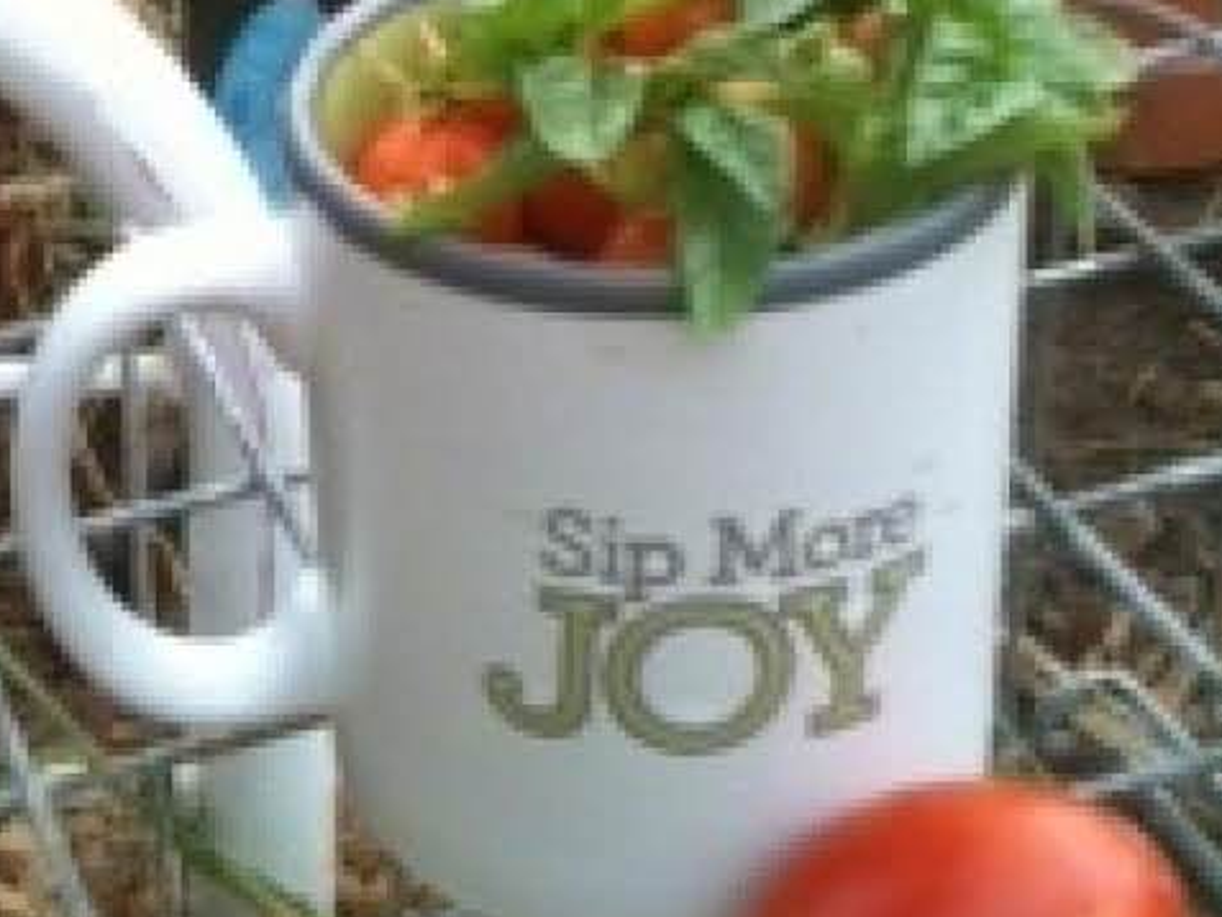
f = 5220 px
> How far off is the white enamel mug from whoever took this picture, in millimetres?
569
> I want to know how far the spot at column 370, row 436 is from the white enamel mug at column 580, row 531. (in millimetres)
27
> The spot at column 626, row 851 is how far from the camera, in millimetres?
586
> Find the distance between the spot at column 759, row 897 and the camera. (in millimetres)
587
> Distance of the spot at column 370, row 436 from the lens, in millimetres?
581
